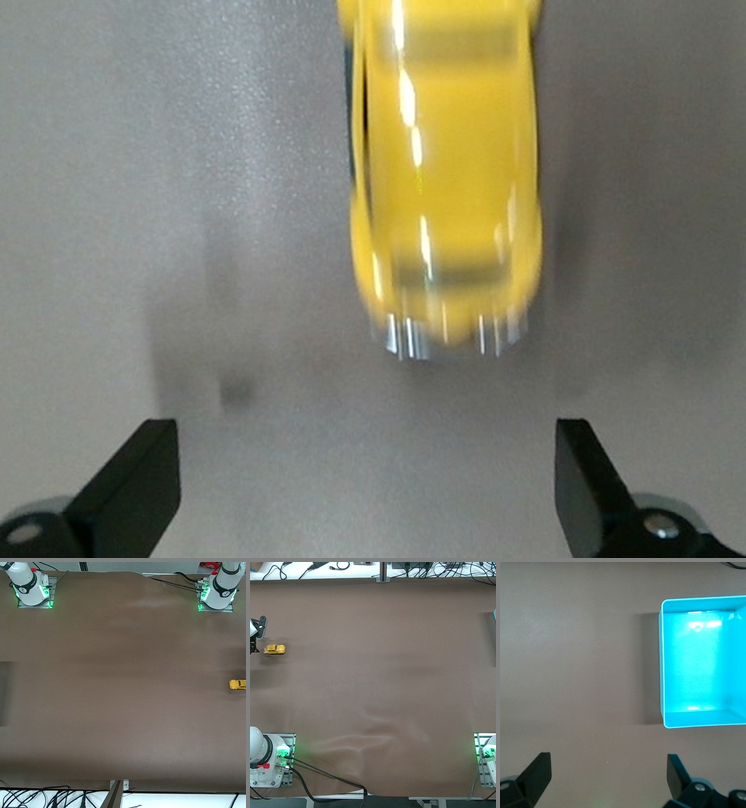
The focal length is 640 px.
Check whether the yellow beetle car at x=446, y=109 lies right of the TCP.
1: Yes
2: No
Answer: 1
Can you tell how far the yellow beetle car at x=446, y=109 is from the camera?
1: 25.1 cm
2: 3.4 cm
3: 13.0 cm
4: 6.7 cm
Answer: 3
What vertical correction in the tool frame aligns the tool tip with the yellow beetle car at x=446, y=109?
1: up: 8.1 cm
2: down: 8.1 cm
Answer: 1
